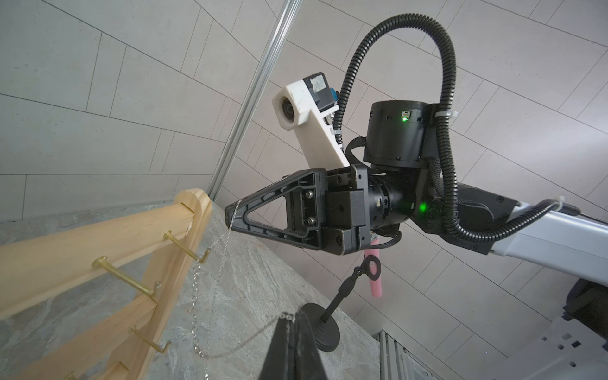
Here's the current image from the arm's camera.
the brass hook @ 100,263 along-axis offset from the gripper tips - 1.3 cm
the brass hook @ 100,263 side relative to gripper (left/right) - Left
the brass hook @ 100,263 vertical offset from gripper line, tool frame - 1.9 cm up
